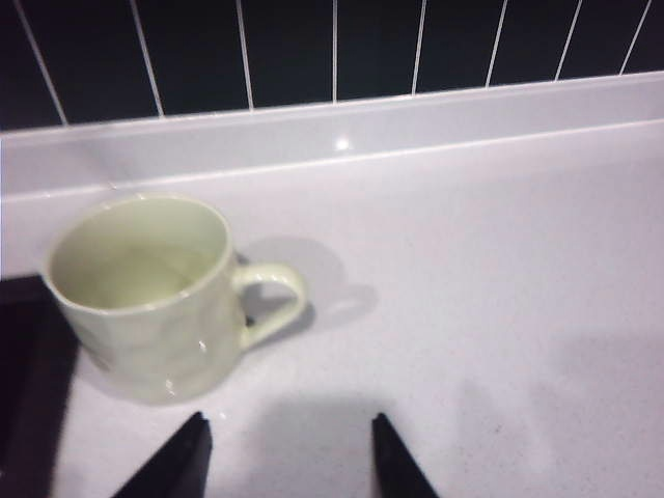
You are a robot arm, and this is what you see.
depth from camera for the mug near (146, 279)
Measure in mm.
292
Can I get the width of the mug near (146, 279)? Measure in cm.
9.0
